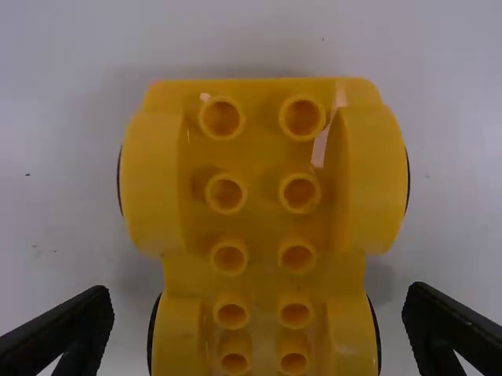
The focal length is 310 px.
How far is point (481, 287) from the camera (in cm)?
10.3
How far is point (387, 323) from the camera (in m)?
0.11
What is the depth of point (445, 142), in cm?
8.6
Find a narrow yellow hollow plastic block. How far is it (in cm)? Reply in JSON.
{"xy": [262, 233], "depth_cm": 7.0}
